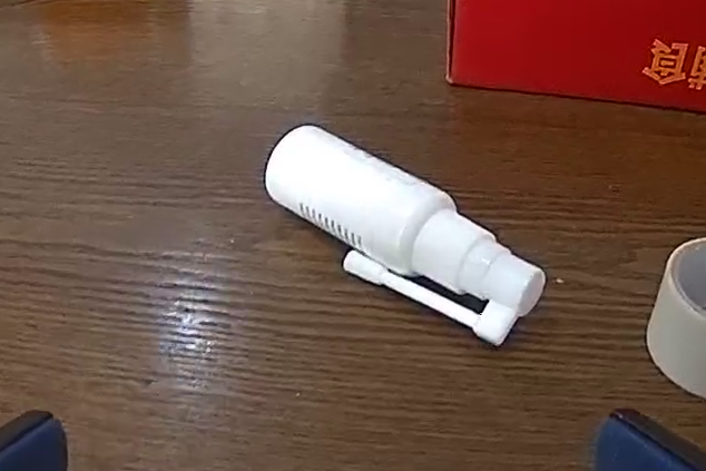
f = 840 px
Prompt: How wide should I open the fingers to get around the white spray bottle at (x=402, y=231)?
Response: 3.2 cm.

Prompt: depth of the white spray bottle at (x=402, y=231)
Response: 23.5 cm.

